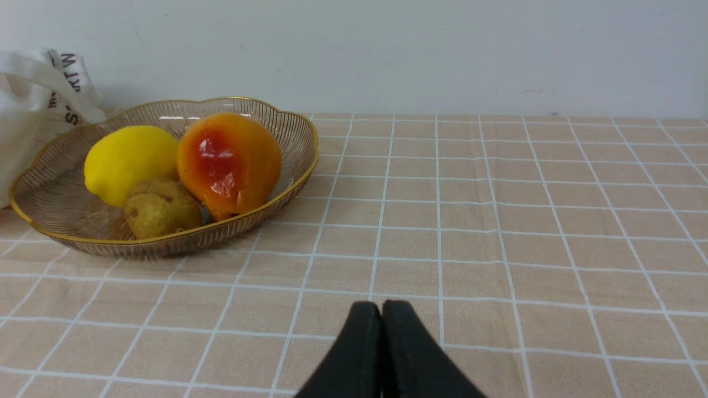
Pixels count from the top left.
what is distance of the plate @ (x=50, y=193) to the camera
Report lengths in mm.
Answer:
427 mm
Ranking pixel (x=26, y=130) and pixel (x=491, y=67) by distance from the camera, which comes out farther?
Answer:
pixel (x=491, y=67)
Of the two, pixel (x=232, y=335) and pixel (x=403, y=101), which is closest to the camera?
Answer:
pixel (x=232, y=335)
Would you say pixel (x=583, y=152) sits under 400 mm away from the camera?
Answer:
no
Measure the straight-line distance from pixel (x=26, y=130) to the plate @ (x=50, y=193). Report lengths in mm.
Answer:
58 mm
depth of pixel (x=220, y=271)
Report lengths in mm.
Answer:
373 mm
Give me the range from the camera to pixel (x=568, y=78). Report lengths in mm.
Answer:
556 mm
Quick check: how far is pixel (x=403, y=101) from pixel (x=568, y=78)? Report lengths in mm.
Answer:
183 mm
